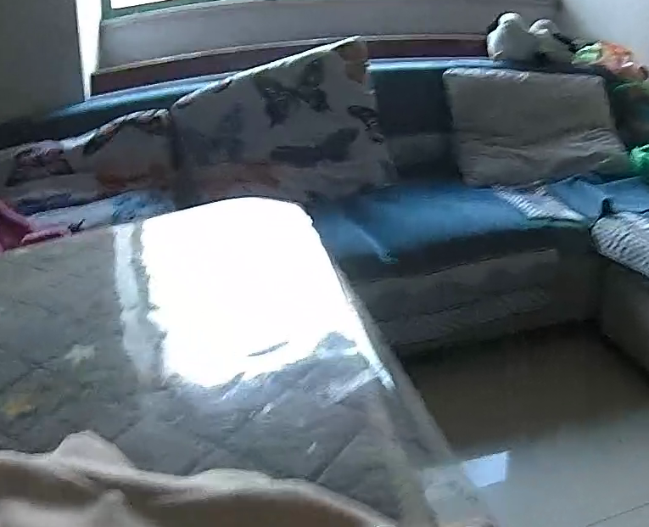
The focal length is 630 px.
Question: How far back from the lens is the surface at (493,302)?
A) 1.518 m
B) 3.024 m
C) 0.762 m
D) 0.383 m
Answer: A) 1.518 m

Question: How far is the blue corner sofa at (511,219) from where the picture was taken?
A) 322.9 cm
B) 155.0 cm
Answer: B) 155.0 cm

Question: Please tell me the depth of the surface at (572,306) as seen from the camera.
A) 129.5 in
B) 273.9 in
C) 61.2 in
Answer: C) 61.2 in

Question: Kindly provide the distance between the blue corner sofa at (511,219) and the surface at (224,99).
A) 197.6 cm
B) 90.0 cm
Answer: B) 90.0 cm

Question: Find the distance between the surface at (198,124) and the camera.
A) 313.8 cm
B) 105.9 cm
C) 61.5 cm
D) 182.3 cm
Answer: D) 182.3 cm

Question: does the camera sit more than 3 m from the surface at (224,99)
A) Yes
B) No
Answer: B) No

